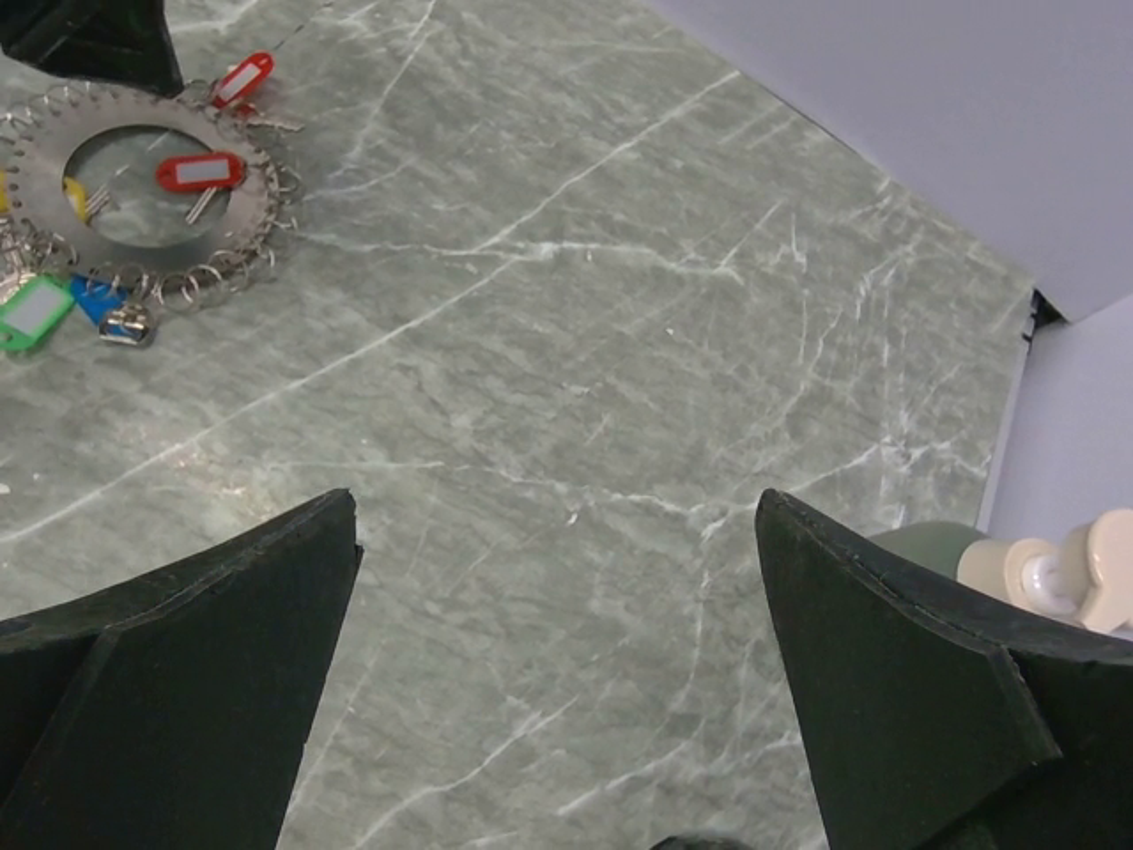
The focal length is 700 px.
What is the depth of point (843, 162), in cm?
59.6
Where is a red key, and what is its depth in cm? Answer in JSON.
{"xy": [218, 169], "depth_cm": 41.8}
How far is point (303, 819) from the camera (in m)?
0.326
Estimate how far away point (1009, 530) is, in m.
0.519
